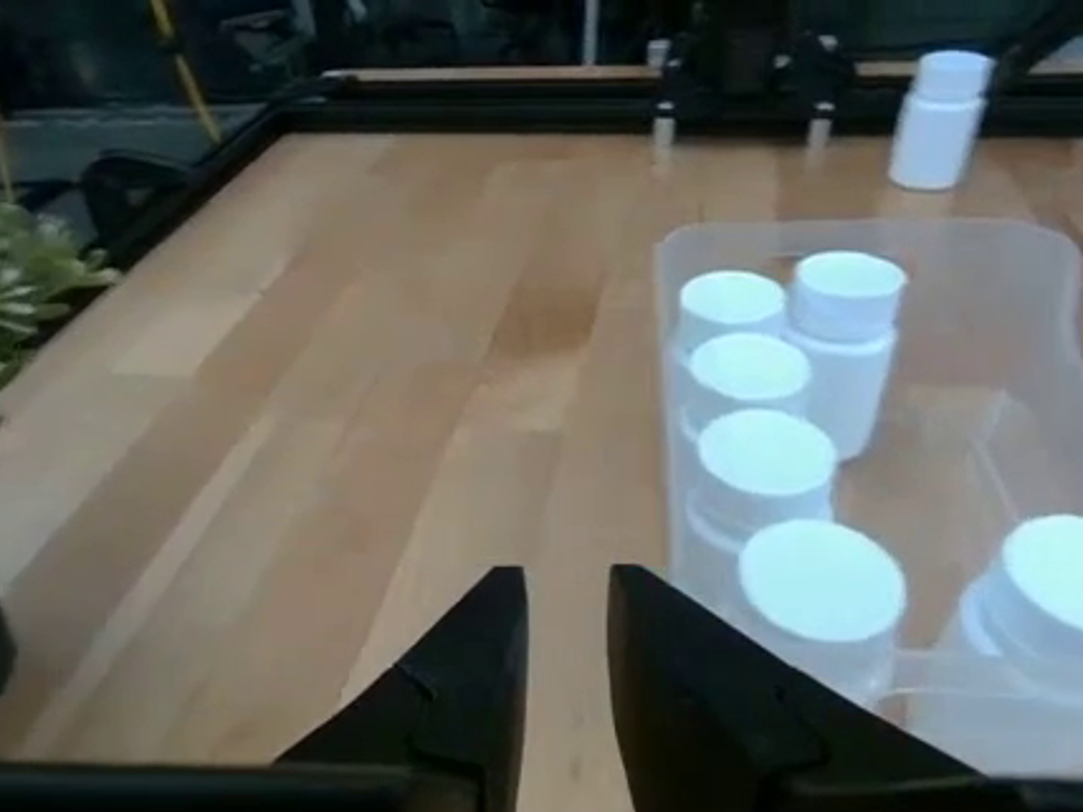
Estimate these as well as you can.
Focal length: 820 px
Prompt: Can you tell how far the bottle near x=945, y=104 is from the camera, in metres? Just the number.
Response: 0.474

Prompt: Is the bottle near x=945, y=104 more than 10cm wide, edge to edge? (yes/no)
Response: no

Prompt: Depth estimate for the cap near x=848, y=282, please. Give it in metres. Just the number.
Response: 0.283

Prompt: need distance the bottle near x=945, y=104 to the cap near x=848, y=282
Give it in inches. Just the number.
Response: 11.1

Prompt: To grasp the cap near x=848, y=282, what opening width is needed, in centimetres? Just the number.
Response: 3.4

